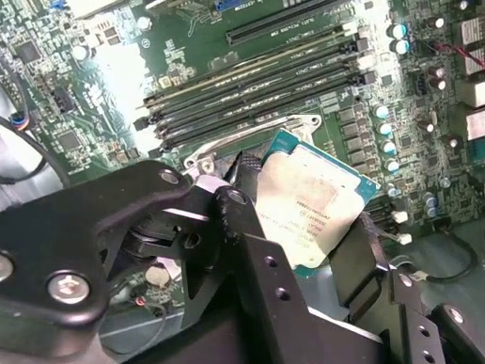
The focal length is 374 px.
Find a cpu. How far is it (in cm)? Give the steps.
Position in the image: (307, 211)
Opposite edges: (257, 177), (346, 231)
Apparent size = √((346 - 257)² + (231 - 177)²) = 104 px
Physical size ≈ 4.3 cm
Distance = focal length × physical size / apparent size = 374 × 4.3 / 104 = 15.5 cm
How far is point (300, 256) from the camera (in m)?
0.16
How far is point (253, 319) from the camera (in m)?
0.07
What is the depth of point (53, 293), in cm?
6.0
